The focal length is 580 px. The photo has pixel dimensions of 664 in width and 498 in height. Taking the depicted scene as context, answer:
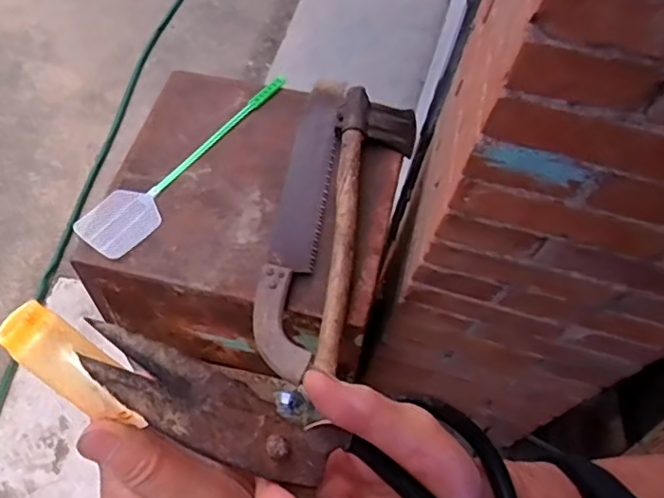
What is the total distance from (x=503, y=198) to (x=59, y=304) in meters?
1.339

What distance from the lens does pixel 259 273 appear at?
2.694 ft

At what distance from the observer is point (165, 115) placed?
0.966 metres

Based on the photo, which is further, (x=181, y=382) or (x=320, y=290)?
(x=320, y=290)

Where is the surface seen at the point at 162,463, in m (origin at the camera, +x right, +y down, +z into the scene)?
(-0.065, 0.081, 0.211)

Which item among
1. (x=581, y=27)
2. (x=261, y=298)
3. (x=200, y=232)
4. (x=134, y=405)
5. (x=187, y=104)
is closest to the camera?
(x=134, y=405)

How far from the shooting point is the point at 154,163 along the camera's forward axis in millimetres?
909

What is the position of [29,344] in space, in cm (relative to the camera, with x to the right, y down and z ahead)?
(-10.6, 3.3, 19.0)

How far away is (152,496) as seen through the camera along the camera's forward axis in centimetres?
21.1

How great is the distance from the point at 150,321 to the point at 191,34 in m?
1.547

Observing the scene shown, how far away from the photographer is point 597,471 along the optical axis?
31.7 cm

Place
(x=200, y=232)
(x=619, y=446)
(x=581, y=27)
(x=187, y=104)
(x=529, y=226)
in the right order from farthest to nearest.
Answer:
(x=619, y=446) > (x=187, y=104) > (x=200, y=232) > (x=529, y=226) > (x=581, y=27)

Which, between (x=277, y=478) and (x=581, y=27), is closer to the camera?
(x=277, y=478)

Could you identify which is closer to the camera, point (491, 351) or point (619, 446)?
point (491, 351)

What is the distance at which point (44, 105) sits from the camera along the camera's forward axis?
6.148ft

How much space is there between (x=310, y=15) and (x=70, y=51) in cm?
86.9

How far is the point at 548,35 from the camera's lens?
495mm

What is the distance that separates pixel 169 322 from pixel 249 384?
8.36 inches

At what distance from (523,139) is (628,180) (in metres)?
0.110

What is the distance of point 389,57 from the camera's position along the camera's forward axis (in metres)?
1.934

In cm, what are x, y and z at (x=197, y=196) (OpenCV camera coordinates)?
(-21.4, -8.2, 89.2)

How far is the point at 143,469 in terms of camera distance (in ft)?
0.684

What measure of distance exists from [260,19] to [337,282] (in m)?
1.679
